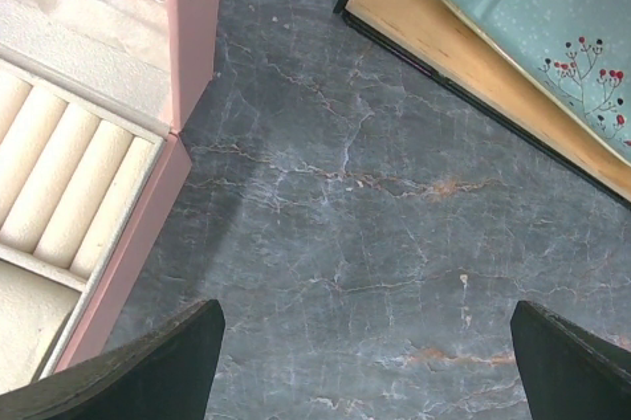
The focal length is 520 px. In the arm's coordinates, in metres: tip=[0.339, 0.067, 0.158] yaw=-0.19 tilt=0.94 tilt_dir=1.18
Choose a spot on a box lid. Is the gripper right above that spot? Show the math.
Box lid: at (100, 7)
Going straight down, the gripper lands at: (299, 289)
Offset right in the picture ≈ -0.079 m
Offset up in the picture ≈ 0.099 m
Picture right, in the arm's axes = (cos(yaw), sin(yaw)) = (cos(-0.19), sin(-0.19)) = (0.982, -0.189)
Picture up, in the arm's axes = (-sin(yaw), cos(yaw)) = (0.189, 0.982)
Move = offset right × picture right + offset up × picture up = -0.079 × (0.982, -0.189) + 0.099 × (0.189, 0.982) = (-0.059, 0.112) m
Goal = tip + move = (0.339, 0.067) + (-0.059, 0.112) = (0.280, 0.179) m
Distance to move = √((-0.059)² + 0.112²) = 0.127 m
Lined up (within 0.02 m)? 0.127 ≥ 0.02, so no
